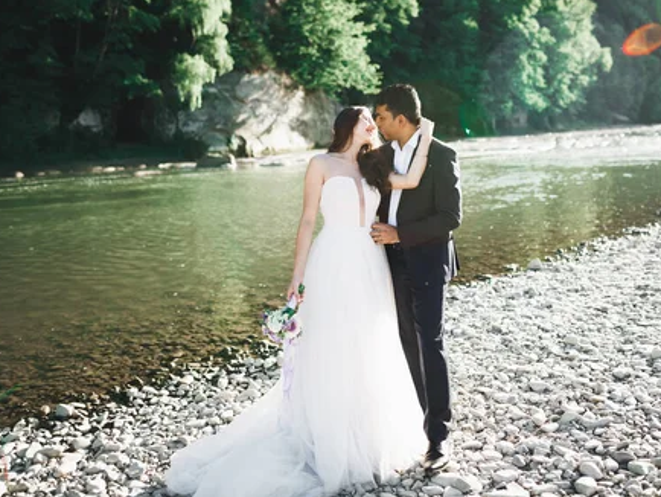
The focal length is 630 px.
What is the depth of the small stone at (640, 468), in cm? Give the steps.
Edges: (627, 468), (656, 468)
Actual span ~ 18.0 cm
Apparent span = 656 - 627 = 29 px
Depth = focal length * actual span / apparent span = 630 * 18.0 / 29 = 391.0 cm
